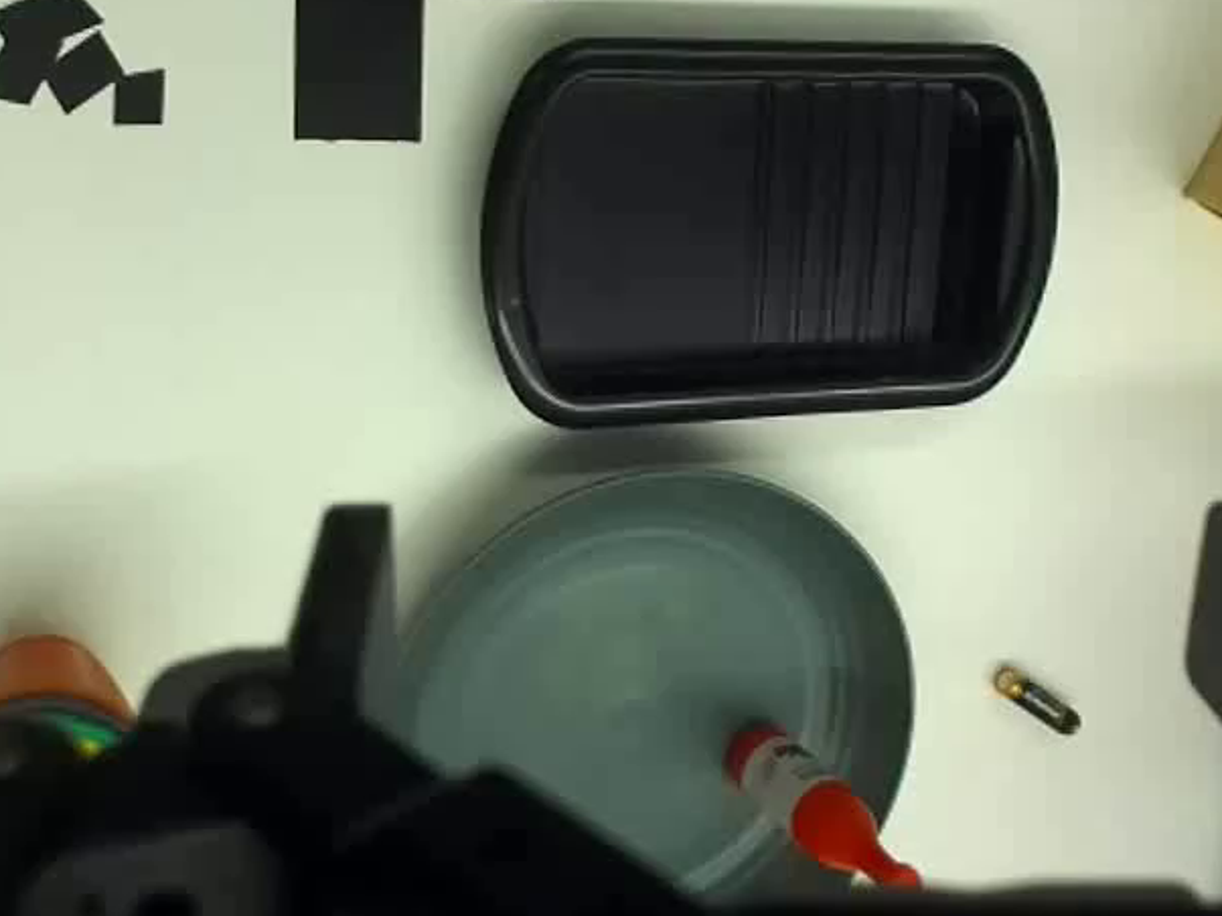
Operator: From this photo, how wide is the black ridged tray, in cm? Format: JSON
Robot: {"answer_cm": 15.1}
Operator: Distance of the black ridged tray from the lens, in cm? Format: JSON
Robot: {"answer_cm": 62.0}
